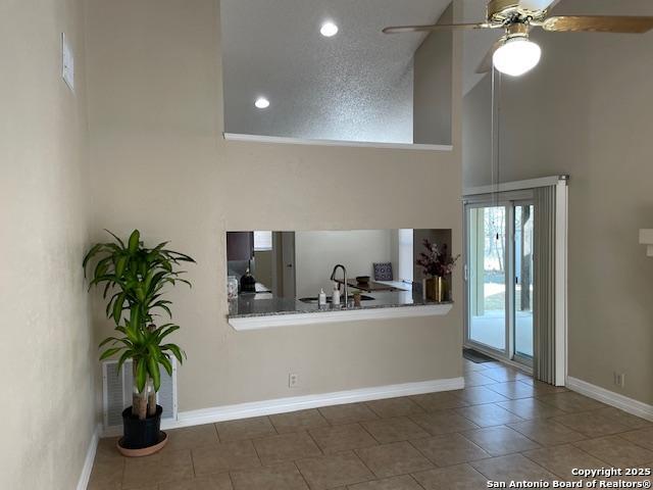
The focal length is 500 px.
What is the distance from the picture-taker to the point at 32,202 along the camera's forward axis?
1.99m

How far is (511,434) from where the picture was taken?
3.70m

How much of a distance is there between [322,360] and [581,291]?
8.17ft

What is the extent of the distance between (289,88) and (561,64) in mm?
2750

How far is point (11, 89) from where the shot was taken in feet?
5.71

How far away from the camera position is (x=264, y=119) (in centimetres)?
598

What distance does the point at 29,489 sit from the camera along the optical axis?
185 cm

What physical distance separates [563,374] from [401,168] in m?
2.54

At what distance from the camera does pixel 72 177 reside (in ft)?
9.57

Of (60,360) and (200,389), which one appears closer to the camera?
(60,360)

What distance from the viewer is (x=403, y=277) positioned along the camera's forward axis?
27.3ft

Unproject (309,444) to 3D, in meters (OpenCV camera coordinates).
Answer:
(-0.12, 1.43, 3.56)

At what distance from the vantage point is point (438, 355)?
183 inches

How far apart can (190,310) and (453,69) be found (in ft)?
10.3

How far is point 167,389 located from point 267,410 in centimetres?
84

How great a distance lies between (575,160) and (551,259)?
96cm

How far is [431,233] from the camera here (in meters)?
5.07

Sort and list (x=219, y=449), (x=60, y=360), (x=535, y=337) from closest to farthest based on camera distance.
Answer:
1. (x=60, y=360)
2. (x=219, y=449)
3. (x=535, y=337)

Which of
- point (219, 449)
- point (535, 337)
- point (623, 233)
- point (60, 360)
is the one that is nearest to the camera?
point (60, 360)

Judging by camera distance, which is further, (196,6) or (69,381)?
(196,6)

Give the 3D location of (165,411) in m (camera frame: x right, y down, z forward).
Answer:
(-1.24, 1.29, 3.81)

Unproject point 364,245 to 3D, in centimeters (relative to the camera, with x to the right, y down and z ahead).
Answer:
(65, 1, 842)
